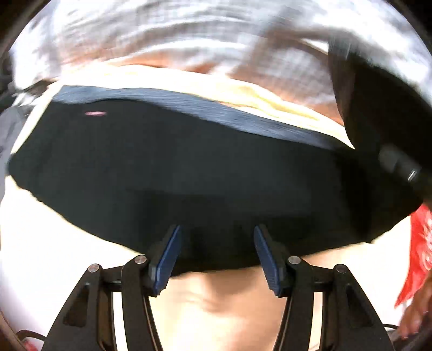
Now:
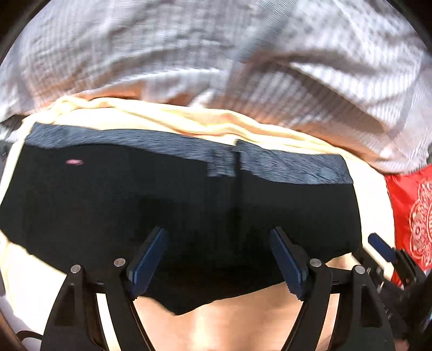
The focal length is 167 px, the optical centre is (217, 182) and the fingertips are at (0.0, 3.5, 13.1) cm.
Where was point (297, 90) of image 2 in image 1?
[312, 67]
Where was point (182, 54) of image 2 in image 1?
[208, 28]
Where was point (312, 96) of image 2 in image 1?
[325, 73]
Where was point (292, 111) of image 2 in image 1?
[307, 88]
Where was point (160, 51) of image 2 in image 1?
[189, 24]
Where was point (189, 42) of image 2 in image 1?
[216, 17]
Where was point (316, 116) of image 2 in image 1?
[329, 95]
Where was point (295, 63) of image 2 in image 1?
[311, 41]
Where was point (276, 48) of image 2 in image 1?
[295, 26]
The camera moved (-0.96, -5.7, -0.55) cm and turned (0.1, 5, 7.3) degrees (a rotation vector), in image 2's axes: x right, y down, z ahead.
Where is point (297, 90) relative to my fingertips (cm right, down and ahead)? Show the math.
Match in image 1: (312, 67)
Lens distortion: too large to triangulate
Estimated depth ≈ 18.9 cm
Right of the camera ≈ 11.2 cm
Down from the camera ≈ -12.9 cm
From the fingertips = (right, down, depth) - fingertips = (11.2, -12.9, 18.9) - (0.0, 3.5, 13.1) = (11.2, -16.4, 5.8) cm
Between the fingers? no
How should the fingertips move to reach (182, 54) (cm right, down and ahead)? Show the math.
Match in image 1: (208, 28)
Lens distortion: too large to triangulate
Estimated depth ≈ 18.0 cm
Right of the camera ≈ -5.0 cm
Down from the camera ≈ -17.9 cm
From the fingertips = (right, down, depth) - fingertips = (-5.0, -17.9, 18.0) - (0.0, 3.5, 13.1) = (-5.0, -21.4, 4.9) cm
Between the fingers? no
